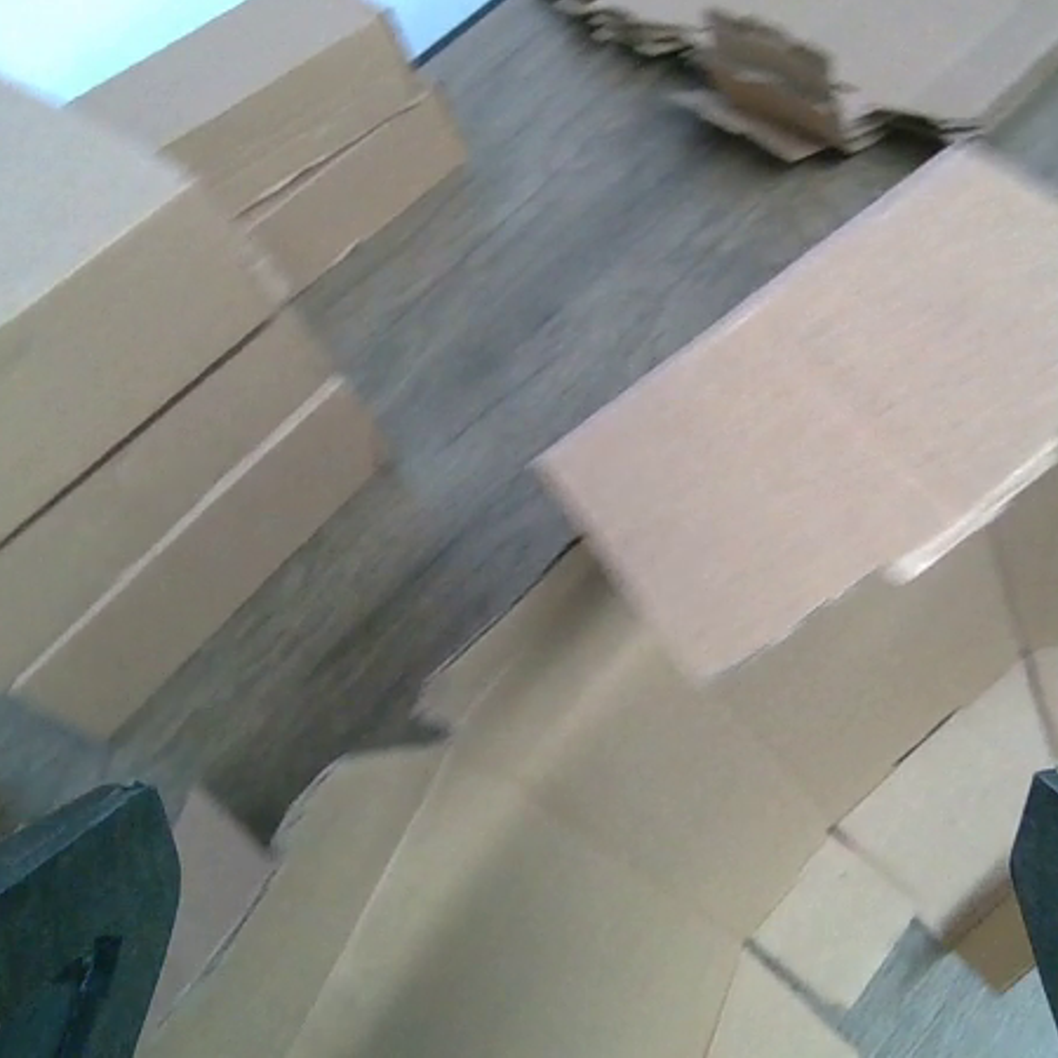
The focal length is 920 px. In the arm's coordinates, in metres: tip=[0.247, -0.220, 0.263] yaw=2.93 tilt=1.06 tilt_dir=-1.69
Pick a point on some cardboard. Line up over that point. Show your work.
Cardboard: pixel (41, 283)
Spot straight below the gripper: (725, 1047)
Gap right in the picture ~ -0.179 m
Gap up in the picture ~ 0.189 m
Picture right, in the arm's axes = (cos(yaw), sin(yaw)) = (cos(2.93), sin(2.93)) = (-0.978, 0.210)
Picture up, in the arm's axes = (-sin(yaw), cos(yaw)) = (-0.210, -0.978)
Move = gap right * picture right + gap up * picture up = -0.179 * (-0.978, 0.210) + 0.189 * (-0.210, -0.978) = (0.135, -0.222) m
Target = tip + move = (0.247, -0.220) + (0.135, -0.222) = (0.382, -0.442) m
Distance to move = sqrt(0.135**2 + (-0.222)**2) = 0.260 m
Lined up before moving (within 0.02 m)? 0.260 >= 0.02, so no
